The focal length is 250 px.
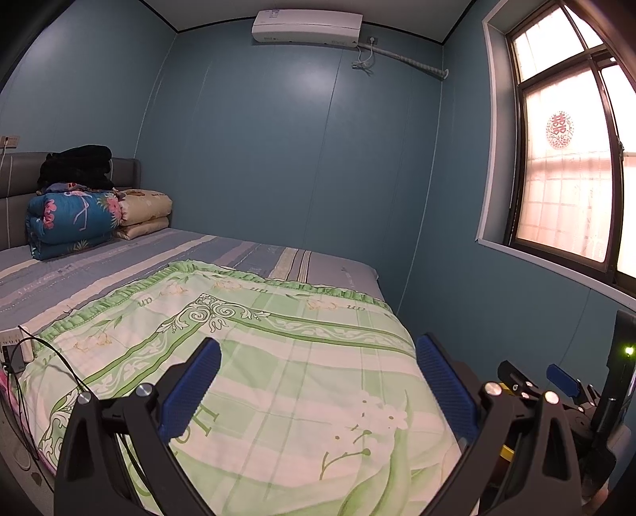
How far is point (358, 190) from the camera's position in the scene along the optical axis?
1.696 m

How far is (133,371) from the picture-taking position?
0.352 m

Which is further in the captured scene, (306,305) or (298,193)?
(298,193)

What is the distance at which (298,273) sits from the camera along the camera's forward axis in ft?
4.151

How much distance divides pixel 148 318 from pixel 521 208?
1483 millimetres

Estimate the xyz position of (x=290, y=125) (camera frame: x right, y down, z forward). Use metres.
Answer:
(-0.209, -1.089, 1.602)

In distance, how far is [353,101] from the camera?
1511 millimetres

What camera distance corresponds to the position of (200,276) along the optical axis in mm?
881

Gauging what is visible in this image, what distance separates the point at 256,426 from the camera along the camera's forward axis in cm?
33.2

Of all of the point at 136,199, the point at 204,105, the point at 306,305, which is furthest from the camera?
the point at 204,105

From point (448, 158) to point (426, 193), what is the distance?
1.202ft

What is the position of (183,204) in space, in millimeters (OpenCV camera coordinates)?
(-1158, -563, 1815)

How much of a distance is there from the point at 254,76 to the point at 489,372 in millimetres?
2417

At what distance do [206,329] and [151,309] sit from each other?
19.8 centimetres

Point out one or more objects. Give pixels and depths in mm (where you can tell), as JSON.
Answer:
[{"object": "window", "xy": [568, 190]}, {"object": "air conditioner", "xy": [308, 26]}, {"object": "green floral quilt", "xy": [254, 357], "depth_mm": 515}]

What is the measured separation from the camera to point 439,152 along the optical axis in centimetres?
148.4

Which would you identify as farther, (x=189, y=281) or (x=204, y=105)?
(x=204, y=105)

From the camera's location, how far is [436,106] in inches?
56.94
